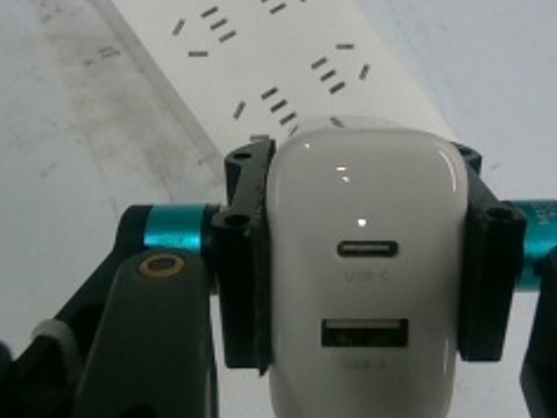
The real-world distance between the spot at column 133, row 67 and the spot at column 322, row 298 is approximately 0.175 m.
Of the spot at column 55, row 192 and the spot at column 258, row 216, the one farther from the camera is the spot at column 55, row 192.
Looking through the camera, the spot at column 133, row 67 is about 0.232 m away.
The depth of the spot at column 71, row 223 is 0.214 m.
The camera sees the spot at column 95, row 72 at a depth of 0.229 m.
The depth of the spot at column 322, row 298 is 0.094 m.
